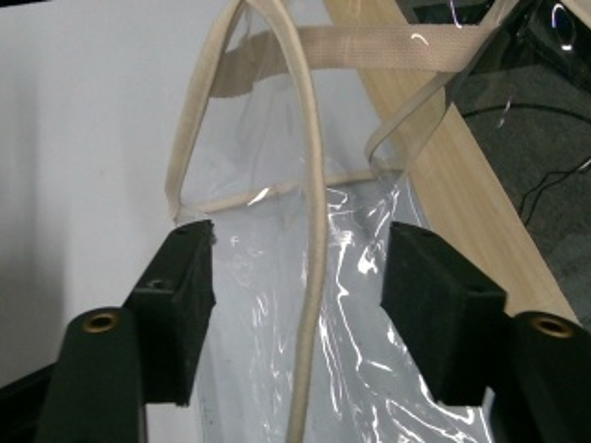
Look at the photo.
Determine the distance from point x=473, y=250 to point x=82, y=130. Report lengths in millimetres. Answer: Approximately 350 millimetres.
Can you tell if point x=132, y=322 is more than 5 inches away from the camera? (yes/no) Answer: no
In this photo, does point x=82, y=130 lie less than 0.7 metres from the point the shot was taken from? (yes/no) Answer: yes
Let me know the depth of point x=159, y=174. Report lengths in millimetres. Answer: Point x=159, y=174 sits about 330 millimetres away.
